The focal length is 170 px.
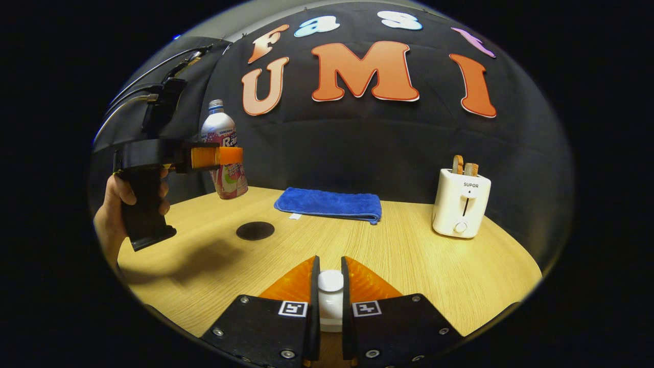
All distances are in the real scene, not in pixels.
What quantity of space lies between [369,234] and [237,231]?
0.33 metres

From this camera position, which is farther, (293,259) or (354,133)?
(354,133)

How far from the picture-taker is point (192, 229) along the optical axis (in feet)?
1.09

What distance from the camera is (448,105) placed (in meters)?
0.36

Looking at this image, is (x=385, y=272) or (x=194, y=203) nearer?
(x=385, y=272)

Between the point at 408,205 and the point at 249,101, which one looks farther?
the point at 249,101

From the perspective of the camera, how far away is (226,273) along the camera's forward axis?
211 millimetres

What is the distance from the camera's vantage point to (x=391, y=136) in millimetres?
486

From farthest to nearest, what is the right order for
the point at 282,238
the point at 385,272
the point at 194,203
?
the point at 194,203, the point at 282,238, the point at 385,272

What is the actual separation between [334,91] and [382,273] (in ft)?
2.02

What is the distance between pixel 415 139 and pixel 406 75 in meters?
0.26

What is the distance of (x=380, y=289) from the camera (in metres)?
0.09

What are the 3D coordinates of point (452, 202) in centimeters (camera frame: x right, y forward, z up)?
(28.7, 29.4, -3.6)

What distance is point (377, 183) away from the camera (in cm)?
56.6

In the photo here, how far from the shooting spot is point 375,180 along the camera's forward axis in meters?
0.56

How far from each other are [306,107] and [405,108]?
1.173 feet

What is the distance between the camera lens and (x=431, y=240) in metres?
0.31

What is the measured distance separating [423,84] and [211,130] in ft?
1.97

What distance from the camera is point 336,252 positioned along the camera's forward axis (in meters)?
0.30

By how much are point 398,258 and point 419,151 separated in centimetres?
39.1

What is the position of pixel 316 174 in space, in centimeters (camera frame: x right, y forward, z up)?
(-4.7, 63.7, 6.4)

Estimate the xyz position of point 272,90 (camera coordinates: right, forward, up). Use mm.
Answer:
(-240, 554, 477)

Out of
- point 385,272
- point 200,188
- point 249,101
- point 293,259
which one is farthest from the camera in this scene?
point 200,188
